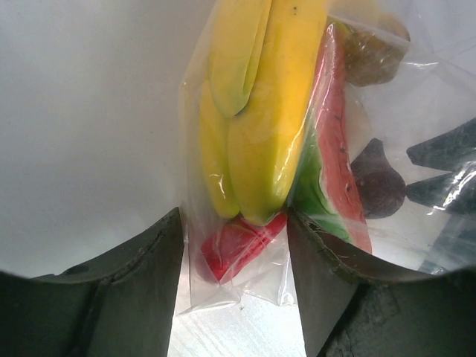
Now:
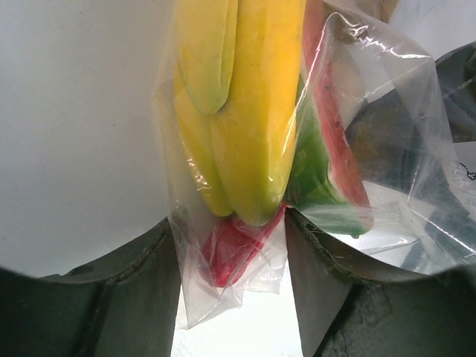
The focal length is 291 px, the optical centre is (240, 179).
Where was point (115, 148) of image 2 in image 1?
[146, 149]
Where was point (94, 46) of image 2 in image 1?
[134, 61]
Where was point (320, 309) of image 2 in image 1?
on the gripper
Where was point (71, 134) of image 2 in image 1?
[110, 135]
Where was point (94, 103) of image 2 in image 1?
[131, 109]
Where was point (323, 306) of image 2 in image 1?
on the gripper
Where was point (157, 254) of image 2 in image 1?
on the gripper
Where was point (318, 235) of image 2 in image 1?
on the gripper
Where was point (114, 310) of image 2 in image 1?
on the gripper
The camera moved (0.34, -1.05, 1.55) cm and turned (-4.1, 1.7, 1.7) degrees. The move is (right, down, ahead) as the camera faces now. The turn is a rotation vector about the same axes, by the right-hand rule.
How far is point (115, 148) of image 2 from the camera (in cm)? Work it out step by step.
Same point in image 1: (146, 149)
Lens distortion: small
Corrected for the turn = (146, 149) rotated by (4.1, -1.7, -1.7) degrees = (134, 130)
Parallax in x = 134 - 115 = 19 px
Pixels from centre = 134 - 240 = -106 px
Depth = (focal length * move right - pixels from centre * move ahead) / parallax = (291 * 0.34 - (-106) * 1.55) / 19 = (98.94 - (-164.3)) / 19 = 263.24 / 19 = 13.9 cm
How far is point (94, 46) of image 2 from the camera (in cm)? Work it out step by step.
Same point in image 1: (134, 61)
Lens distortion: small
Corrected for the turn = (134, 61) rotated by (4.1, -1.7, -1.7) degrees = (117, 38)
Parallax in x = 117 - 94 = 23 px
Pixels from centre = 117 - 240 = -123 px
Depth = (focal length * move right - pixels from centre * move ahead) / parallax = (291 * 0.34 - (-123) * 1.55) / 23 = (98.94 - (-190.65)) / 23 = 289.59 / 23 = 12.6 cm
